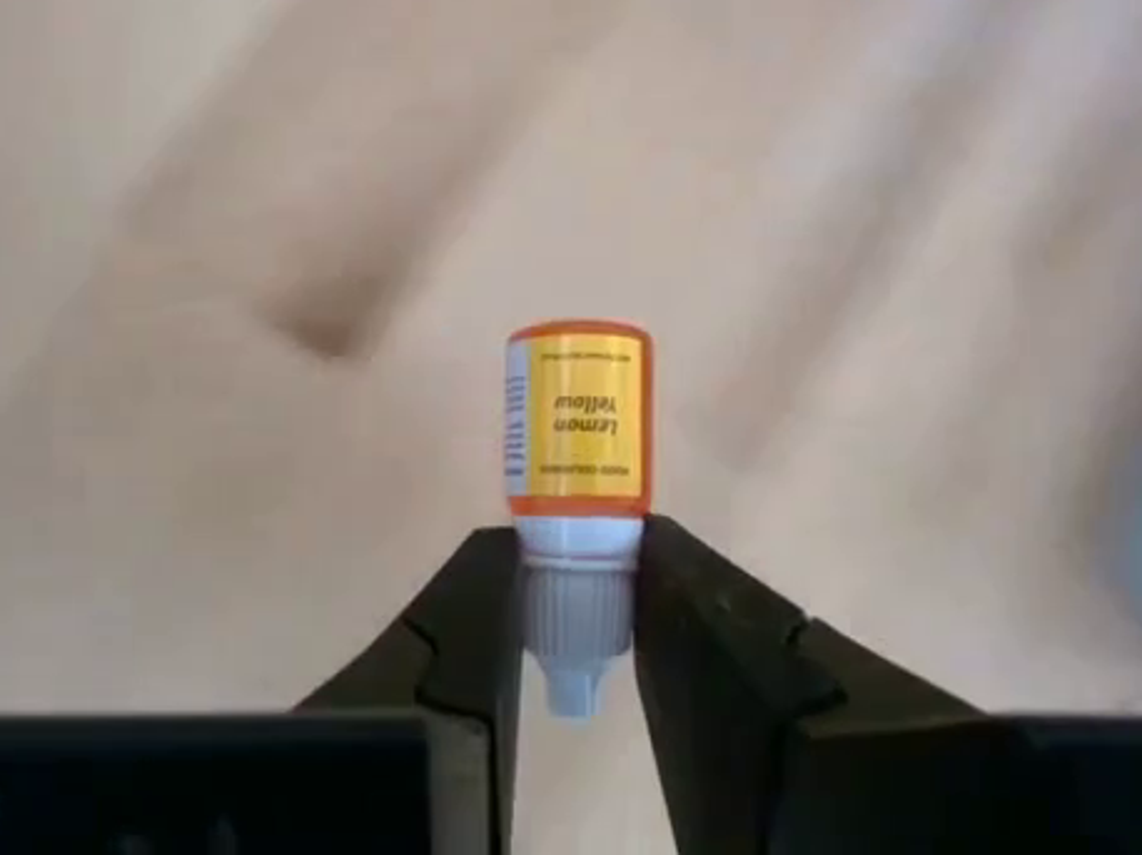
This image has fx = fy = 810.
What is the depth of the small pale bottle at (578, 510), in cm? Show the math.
True size ≈ 4.7 cm
Opposite edges: (578, 320), (578, 716)
Size in the image = 716 - 320 = 396 px
Depth = focal length × true size / size in the image = 810 × 4.7 / 396 = 9.6 cm
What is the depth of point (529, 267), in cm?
16.1
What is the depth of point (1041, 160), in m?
0.211
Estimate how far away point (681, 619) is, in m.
0.078
